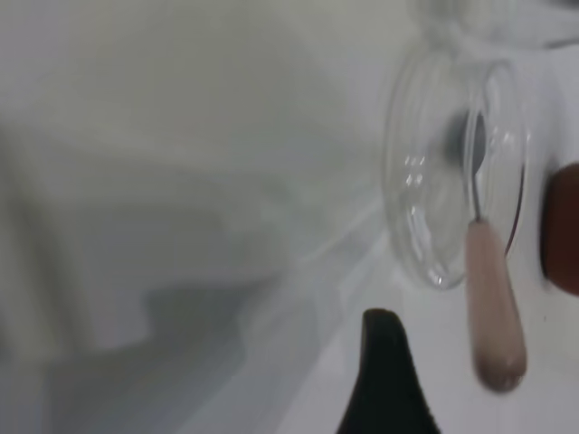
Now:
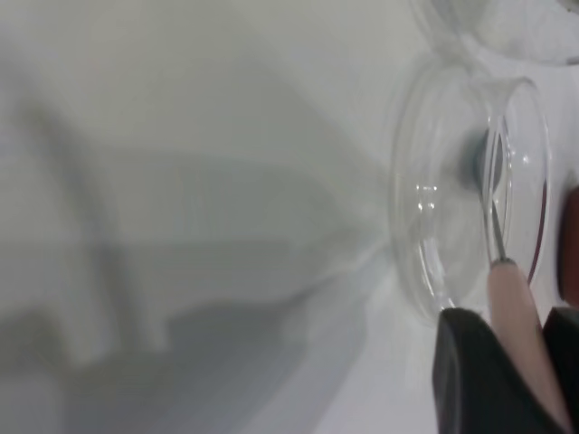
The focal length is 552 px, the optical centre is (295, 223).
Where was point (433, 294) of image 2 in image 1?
[422, 258]
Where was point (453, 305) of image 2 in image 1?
[442, 269]
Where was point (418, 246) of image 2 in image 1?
[407, 214]
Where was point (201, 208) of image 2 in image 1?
[222, 163]
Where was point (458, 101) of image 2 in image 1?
[444, 84]
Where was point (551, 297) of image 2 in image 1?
[533, 274]
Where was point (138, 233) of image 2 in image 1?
[173, 180]
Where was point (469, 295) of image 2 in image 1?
[455, 260]
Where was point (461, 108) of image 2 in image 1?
[447, 91]
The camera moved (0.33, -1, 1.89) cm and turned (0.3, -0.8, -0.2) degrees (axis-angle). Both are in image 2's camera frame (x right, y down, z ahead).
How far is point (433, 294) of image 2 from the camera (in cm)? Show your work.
Same point in image 1: (422, 258)
Lens distortion: small
Without the rotation = (422, 258) rotated by (-0.3, 0.8, 0.2) degrees = (430, 261)
Disparity in y = 261 - 294 = -33 px
Pixels from centre = 261 - 223 = 38 px
Depth = (focal length * move down - pixels from centre * move ahead) / disparity = (552 * (-1) - 38 * 1.89) / (-33) = (-552 - 71.82) / (-33) = -623.82 / (-33) = 18.9 cm
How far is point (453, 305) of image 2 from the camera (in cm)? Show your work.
Same point in image 1: (442, 269)
Lens distortion: small
Without the rotation = (442, 269) rotated by (-0.3, 0.8, 0.2) degrees = (450, 273)
Disparity in y = 273 - 305 = -32 px
Pixels from centre = 273 - 223 = 50 px
Depth = (focal length * move down - pixels from centre * move ahead) / disparity = (552 * (-1) - 50 * 1.89) / (-32) = (-552 - 94.5) / (-32) = -646.5 / (-32) = 20.2 cm
